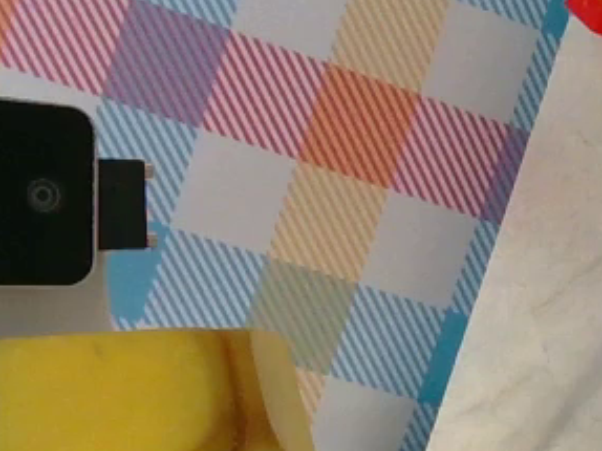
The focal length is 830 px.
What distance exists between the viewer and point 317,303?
28.73 inches

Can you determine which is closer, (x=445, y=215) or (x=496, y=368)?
(x=496, y=368)

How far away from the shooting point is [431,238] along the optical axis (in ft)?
2.445

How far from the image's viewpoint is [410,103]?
0.730 metres

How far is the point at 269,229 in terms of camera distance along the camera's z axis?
714 mm

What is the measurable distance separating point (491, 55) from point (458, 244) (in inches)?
6.65

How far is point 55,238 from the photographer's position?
7.02 inches

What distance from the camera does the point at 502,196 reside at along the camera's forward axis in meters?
0.755

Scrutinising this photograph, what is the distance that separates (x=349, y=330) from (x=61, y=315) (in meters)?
0.574

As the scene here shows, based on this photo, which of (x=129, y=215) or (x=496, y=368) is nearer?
(x=129, y=215)

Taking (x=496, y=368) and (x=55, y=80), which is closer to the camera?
(x=496, y=368)

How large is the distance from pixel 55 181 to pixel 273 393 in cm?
10.0

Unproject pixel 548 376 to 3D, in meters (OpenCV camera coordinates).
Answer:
(0.158, 0.097, 0.542)

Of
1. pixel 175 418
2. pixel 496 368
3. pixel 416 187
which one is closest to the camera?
pixel 175 418

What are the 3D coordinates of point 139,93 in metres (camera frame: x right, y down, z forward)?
(-0.135, -0.110, 0.681)

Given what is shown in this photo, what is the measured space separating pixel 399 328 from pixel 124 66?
1.089ft

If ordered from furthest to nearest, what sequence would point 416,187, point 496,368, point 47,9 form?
point 416,187 → point 47,9 → point 496,368

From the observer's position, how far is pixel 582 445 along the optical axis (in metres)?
0.490

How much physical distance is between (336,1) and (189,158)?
18.4 centimetres

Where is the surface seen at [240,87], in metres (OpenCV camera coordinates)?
(-0.052, -0.117, 0.698)

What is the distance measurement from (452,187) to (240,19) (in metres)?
0.237

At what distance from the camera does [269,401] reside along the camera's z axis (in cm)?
9.7

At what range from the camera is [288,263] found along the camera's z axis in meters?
0.721
